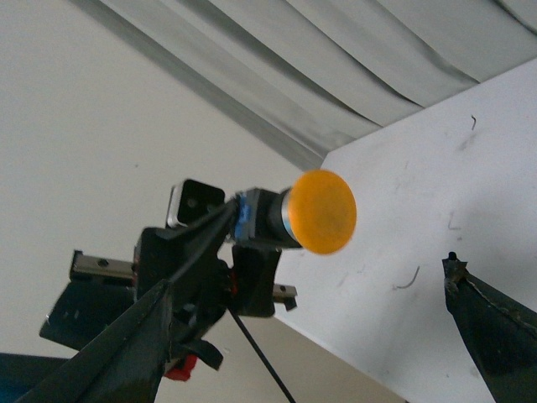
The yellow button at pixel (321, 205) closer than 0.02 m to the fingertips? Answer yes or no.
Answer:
No.
